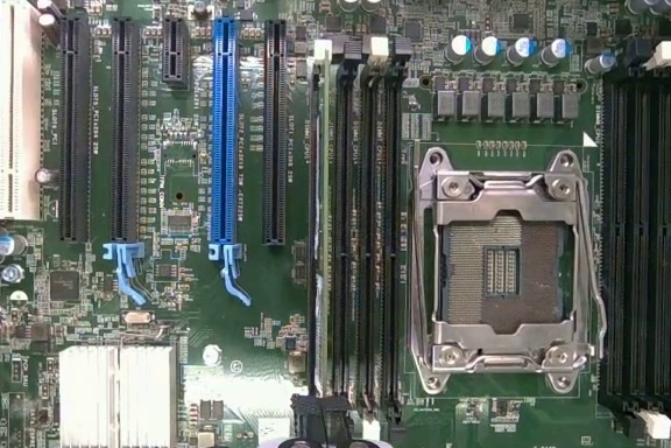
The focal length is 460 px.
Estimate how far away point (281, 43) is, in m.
0.185
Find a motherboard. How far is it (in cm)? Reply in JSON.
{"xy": [255, 181], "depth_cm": 19.1}
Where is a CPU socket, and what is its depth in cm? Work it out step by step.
Position in the image: (506, 281)
Opposite edges: (507, 172), (507, 371)
Apparent size = 371 - 172 = 199 px
Physical size: about 8.3 cm
Depth = focal length * physical size / apparent size = 460 * 8.3 / 199 = 19.2 cm
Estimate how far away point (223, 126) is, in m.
0.184
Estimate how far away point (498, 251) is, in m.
0.191
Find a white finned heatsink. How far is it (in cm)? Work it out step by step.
Position in the image: (118, 392)
Opposite edges: (59, 401), (176, 401)
Apparent size = 176 - 59 = 117 px
Physical size: about 4.5 cm
Depth = focal length * physical size / apparent size = 460 * 4.5 / 117 = 17.7 cm
